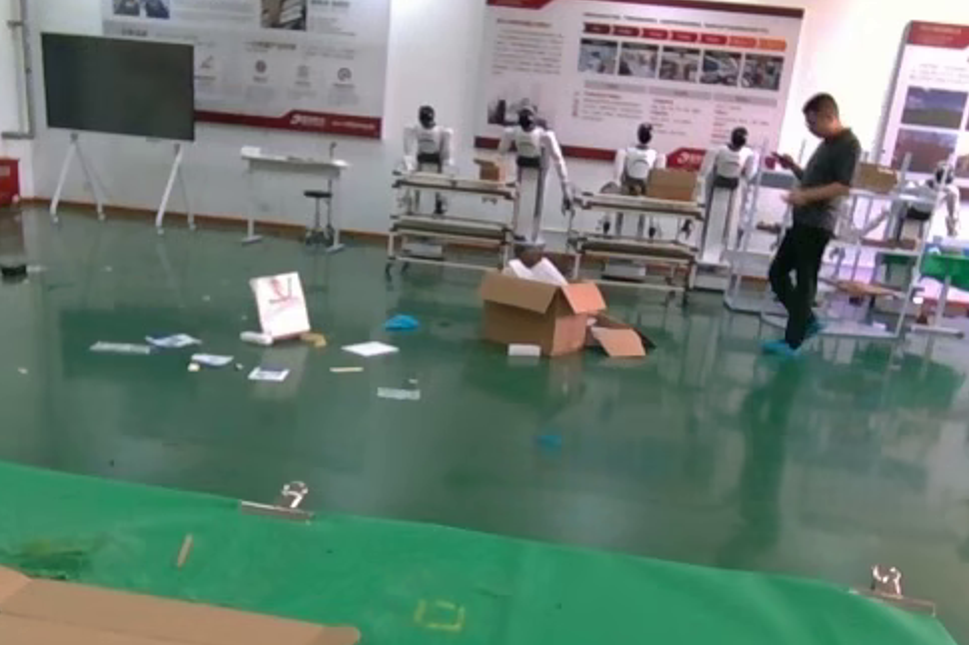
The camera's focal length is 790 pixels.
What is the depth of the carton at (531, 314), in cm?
435.3
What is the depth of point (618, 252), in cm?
522.6
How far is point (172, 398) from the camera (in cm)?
313.4
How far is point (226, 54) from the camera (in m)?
5.589
